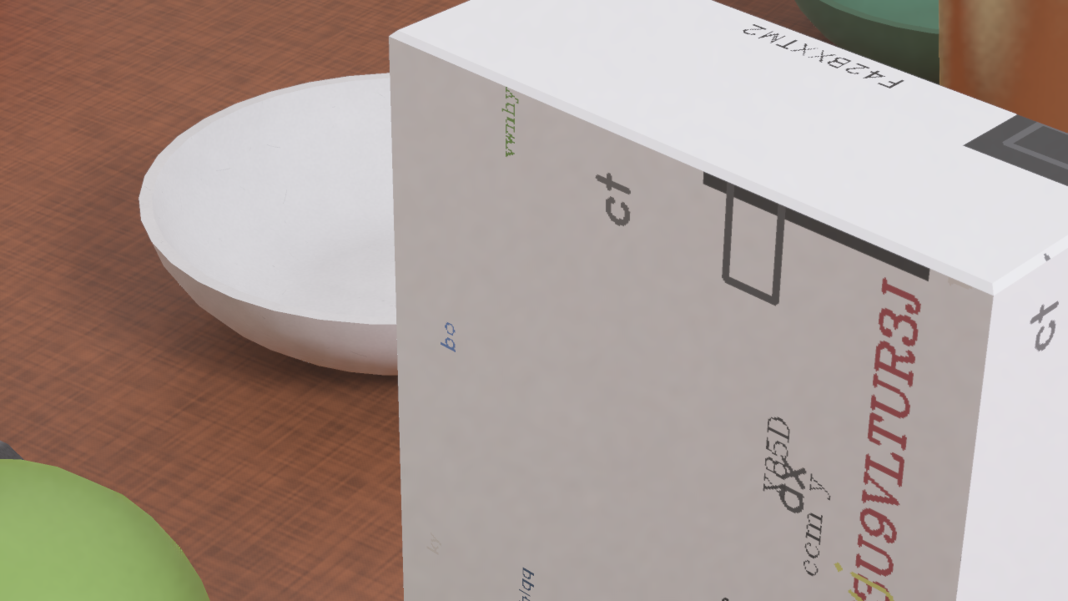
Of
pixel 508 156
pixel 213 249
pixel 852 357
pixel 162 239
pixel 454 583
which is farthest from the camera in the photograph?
pixel 213 249

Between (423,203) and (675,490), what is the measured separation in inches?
1.93

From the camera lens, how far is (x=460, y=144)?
295 millimetres

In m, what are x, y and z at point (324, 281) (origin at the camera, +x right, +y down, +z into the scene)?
(-0.051, -0.005, 0.586)

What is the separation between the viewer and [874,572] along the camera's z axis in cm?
27.2

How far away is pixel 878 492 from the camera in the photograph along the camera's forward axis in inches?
10.49

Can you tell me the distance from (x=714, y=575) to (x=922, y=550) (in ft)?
0.113

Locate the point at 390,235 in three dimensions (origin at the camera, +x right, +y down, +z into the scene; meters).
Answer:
(-0.036, -0.016, 0.606)

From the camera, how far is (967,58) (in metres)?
0.566

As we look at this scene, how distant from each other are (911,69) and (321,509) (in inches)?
9.57

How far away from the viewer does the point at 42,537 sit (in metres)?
0.382

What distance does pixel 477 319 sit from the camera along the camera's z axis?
30.6 centimetres

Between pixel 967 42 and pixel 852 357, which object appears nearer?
pixel 852 357

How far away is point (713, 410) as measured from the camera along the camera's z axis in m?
0.280

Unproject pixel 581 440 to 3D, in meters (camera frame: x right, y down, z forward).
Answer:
(0.006, 0.018, 0.300)

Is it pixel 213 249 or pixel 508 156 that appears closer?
pixel 508 156

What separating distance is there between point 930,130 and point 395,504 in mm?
260

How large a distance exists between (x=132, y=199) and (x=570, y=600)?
1.118 ft

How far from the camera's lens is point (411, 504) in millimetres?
332

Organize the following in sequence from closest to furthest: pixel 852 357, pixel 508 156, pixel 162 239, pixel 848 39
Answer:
pixel 852 357 < pixel 508 156 < pixel 162 239 < pixel 848 39

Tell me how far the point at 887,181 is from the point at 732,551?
0.170 ft

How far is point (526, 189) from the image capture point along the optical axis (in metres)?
0.289

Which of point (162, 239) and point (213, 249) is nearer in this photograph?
point (162, 239)
